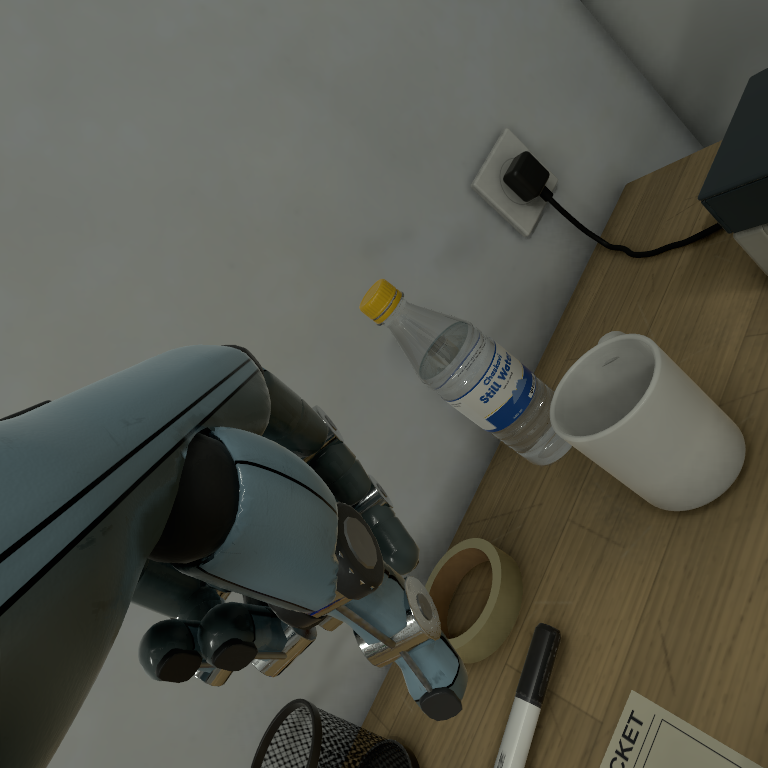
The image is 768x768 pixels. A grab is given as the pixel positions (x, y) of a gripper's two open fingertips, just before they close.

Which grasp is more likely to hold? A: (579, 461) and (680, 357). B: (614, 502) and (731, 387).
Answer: A

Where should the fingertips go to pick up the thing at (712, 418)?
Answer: [[580, 461], [684, 359]]

